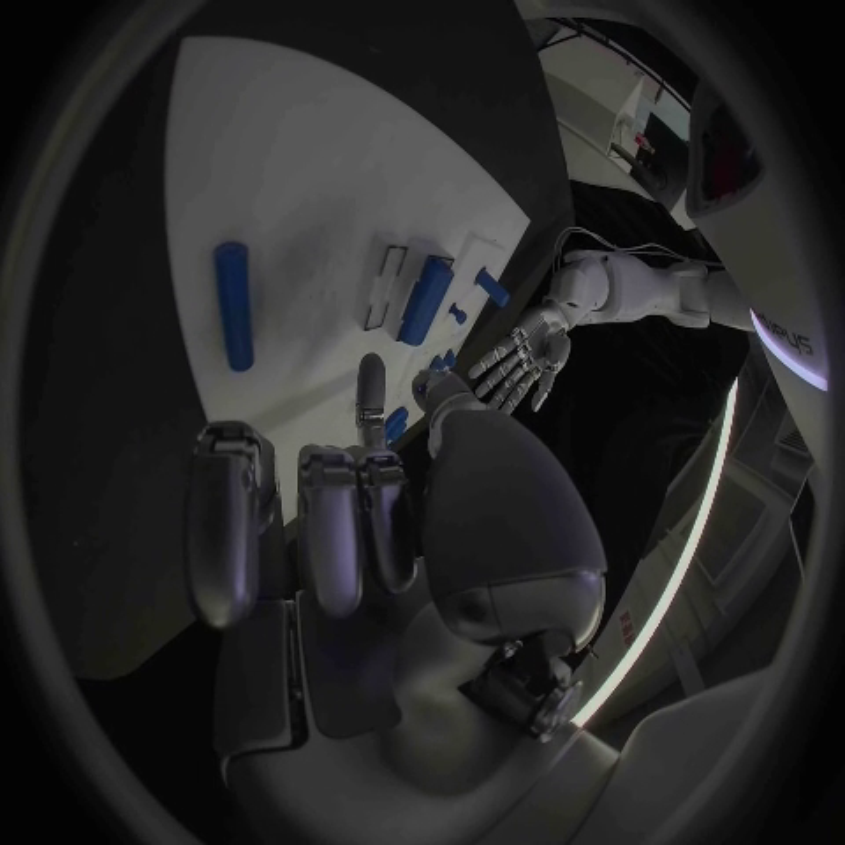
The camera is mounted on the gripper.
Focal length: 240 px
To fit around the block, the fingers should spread 0.025 metres.
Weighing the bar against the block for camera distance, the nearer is the bar.
